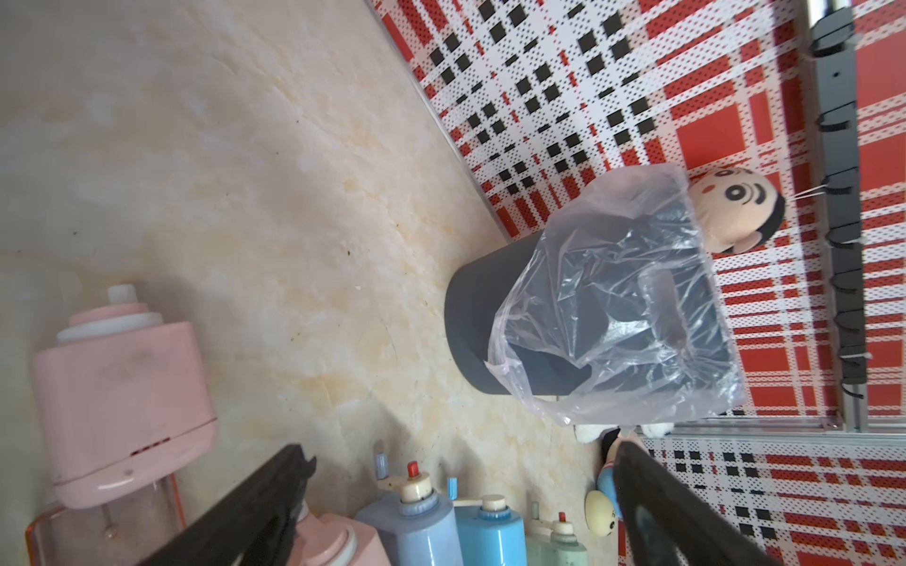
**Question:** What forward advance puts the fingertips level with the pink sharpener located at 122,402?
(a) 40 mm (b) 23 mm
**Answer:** (a) 40 mm

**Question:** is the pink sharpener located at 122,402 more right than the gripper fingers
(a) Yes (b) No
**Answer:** (b) No

